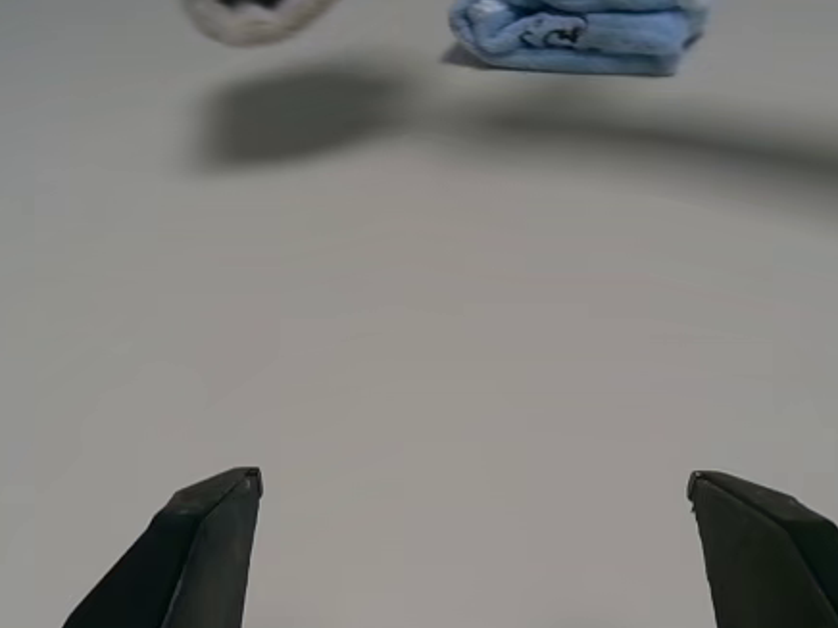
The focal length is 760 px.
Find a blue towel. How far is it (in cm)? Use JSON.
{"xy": [598, 12], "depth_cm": 45.3}
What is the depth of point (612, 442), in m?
0.242
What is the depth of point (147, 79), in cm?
53.6
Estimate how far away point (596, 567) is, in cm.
20.9
